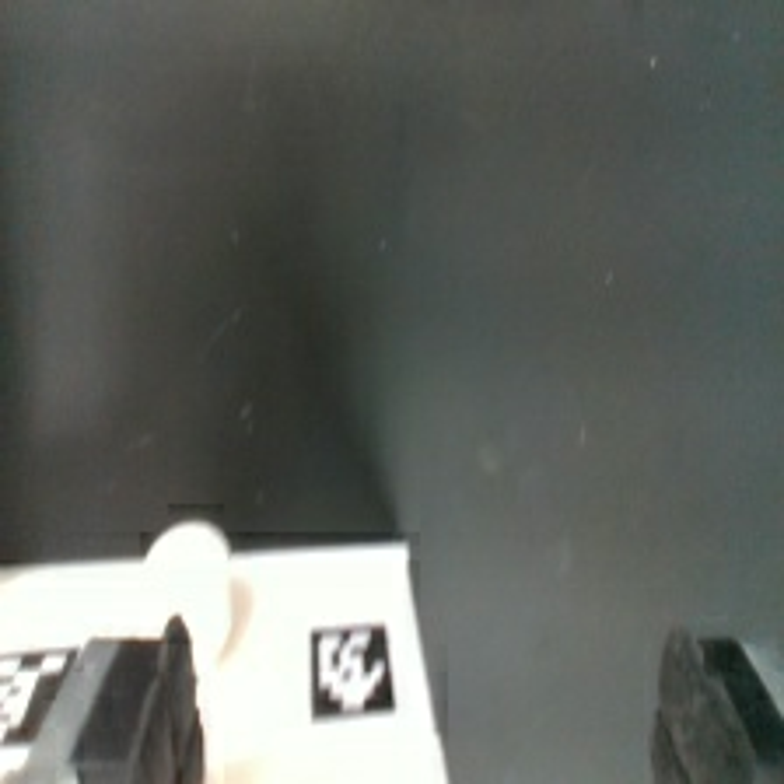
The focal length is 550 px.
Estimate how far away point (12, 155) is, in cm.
12.9
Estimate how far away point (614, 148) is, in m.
0.150
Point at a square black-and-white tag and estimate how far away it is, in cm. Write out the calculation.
Position in the image: (351, 666)
Endpoints: (313, 672), (390, 672)
Span in pixels = 390 - 313 = 77 px
True span ≈ 1.9 cm
Distance from the camera = focal length × true span / span in pixels = 550 × 1.9 / 77 = 13.6 cm
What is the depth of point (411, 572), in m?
0.170
